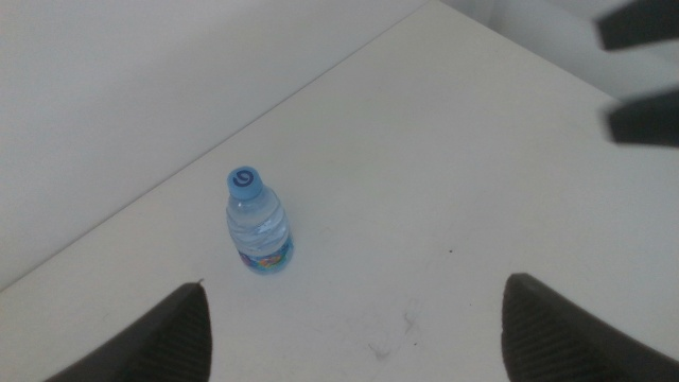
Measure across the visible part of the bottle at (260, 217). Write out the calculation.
True size ≈ 6.0 cm
Edges: (229, 231), (282, 208)
Apparent size = √((282 - 229)² + (231 - 208)²) = 58 px
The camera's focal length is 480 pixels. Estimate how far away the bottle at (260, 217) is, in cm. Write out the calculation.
Distance = focal length × true size / apparent size = 480 × 6.0 / 58 = 49.7 cm
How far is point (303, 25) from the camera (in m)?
0.68
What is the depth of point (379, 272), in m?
0.58
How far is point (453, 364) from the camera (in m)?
0.51
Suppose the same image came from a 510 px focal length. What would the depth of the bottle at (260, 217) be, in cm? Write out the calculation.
Distance = focal length × true size / apparent size = 510 × 6.0 / 58 = 52.8 cm
